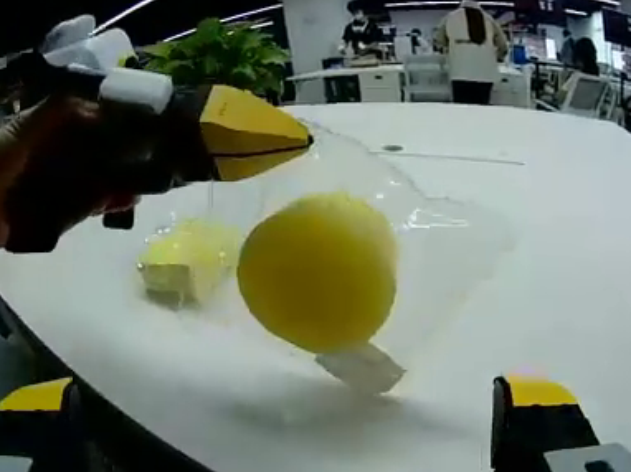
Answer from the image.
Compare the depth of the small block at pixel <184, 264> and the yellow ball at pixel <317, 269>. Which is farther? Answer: The small block is the farther one.
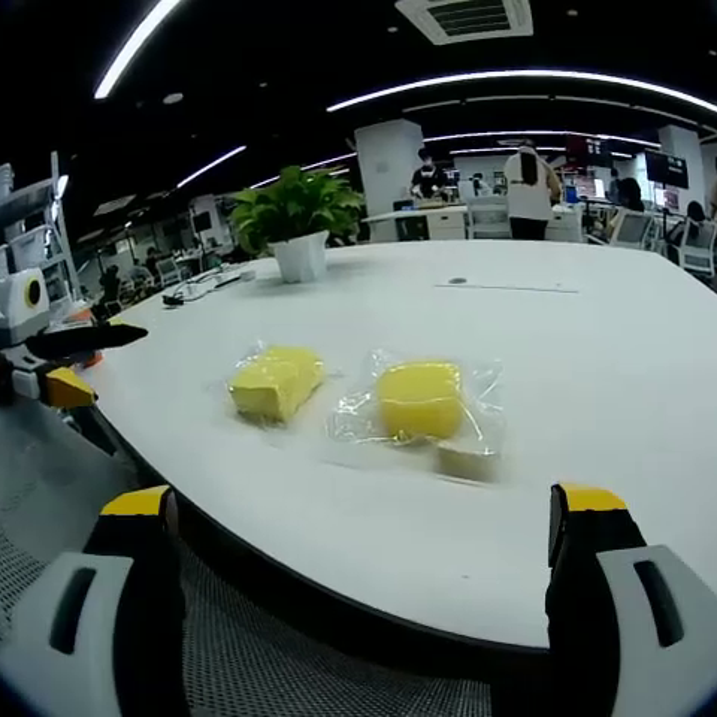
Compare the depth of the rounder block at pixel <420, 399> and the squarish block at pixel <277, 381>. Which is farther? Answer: The squarish block is the farther one.
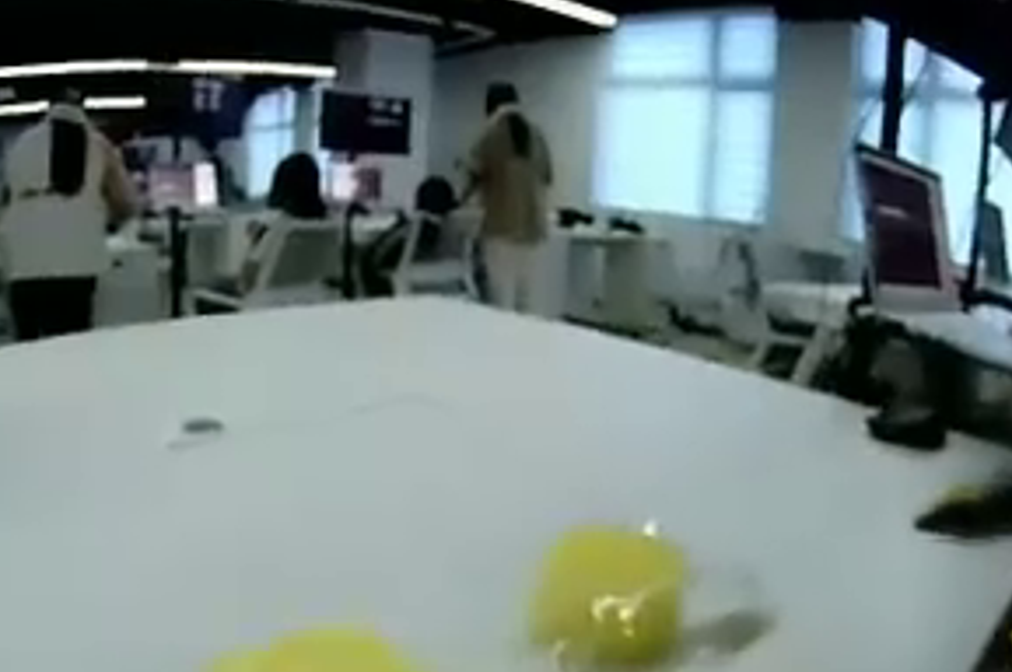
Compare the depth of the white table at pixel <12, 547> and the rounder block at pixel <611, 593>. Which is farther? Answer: The white table is the farther one.
